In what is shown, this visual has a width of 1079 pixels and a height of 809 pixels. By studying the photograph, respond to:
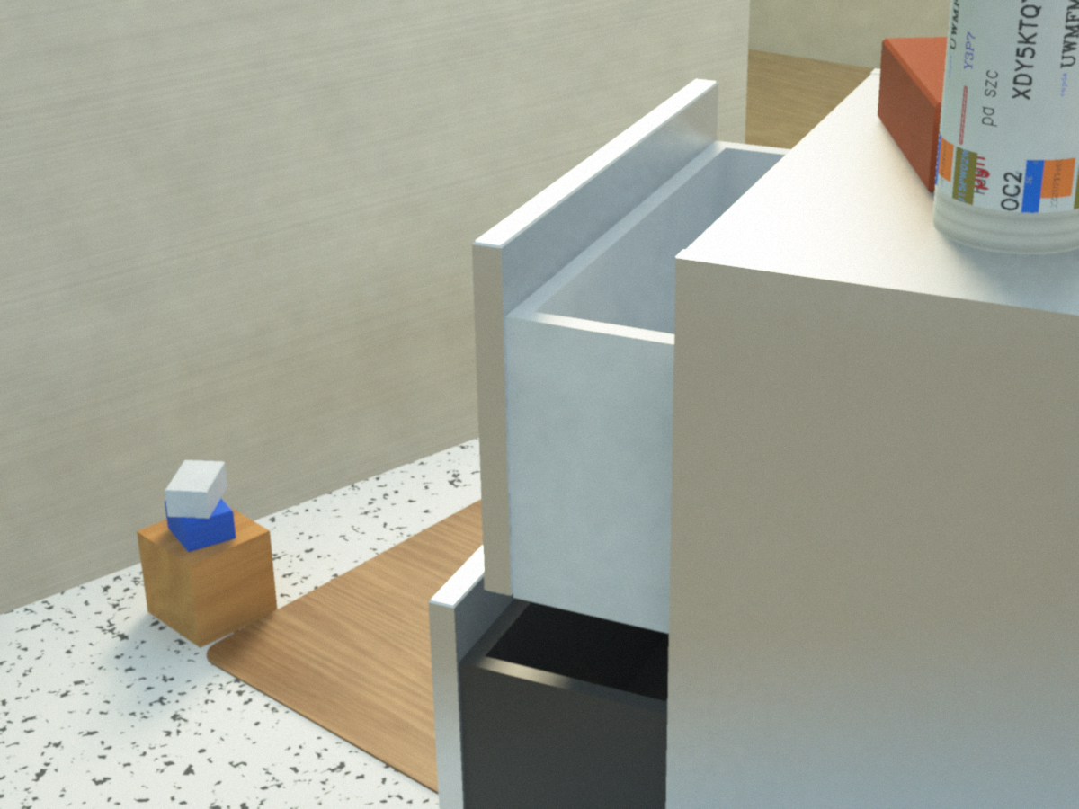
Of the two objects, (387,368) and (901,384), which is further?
(387,368)

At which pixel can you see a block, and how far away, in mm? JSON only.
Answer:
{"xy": [196, 489], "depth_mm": 966}

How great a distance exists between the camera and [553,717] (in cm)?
72.5

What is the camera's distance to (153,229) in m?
1.20

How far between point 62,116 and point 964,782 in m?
0.75

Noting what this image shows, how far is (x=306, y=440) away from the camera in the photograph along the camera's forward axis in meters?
1.35

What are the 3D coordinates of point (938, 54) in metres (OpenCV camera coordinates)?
(0.159, -0.140, 0.701)

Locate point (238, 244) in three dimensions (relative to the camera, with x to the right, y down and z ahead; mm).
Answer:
(-214, -113, 1251)

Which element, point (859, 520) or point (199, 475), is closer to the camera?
point (859, 520)

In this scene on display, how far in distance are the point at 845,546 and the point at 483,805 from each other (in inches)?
9.15

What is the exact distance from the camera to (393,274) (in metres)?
1.35

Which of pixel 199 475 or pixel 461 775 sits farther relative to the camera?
pixel 199 475

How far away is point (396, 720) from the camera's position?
91.8 cm

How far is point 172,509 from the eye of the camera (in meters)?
0.97

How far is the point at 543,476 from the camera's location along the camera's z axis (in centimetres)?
67.8

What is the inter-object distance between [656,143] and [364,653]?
35.6cm

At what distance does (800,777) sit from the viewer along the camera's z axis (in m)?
0.67

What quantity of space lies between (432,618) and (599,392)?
13.8cm
